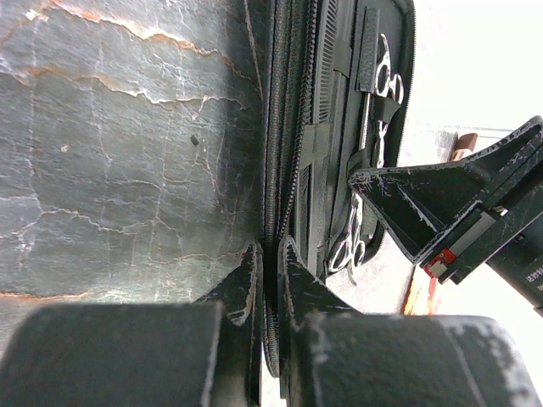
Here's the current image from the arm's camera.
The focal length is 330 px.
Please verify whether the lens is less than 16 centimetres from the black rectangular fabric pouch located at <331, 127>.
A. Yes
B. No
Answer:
B
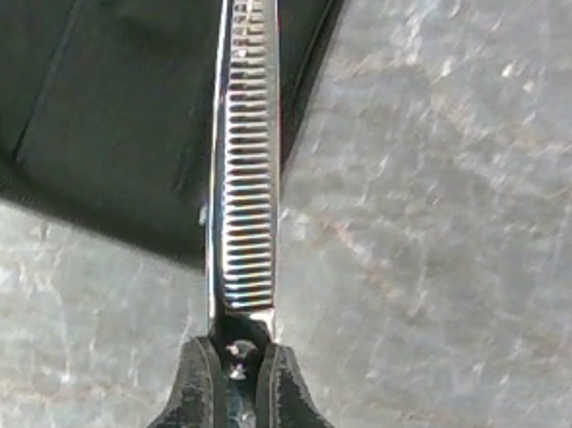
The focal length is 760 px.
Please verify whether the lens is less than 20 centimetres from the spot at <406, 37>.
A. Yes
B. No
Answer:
B
